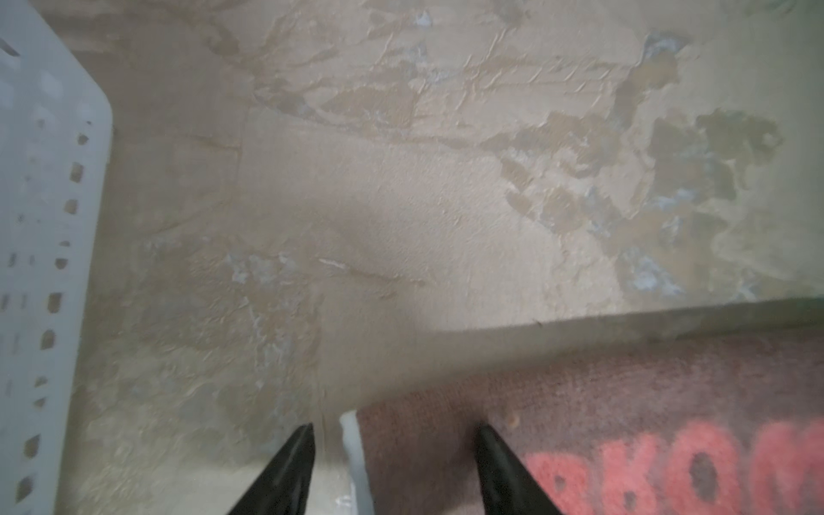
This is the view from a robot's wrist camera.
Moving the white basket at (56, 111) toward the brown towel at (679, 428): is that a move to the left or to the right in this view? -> Right.
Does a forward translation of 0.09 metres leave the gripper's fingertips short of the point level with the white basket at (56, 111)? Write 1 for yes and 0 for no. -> 0
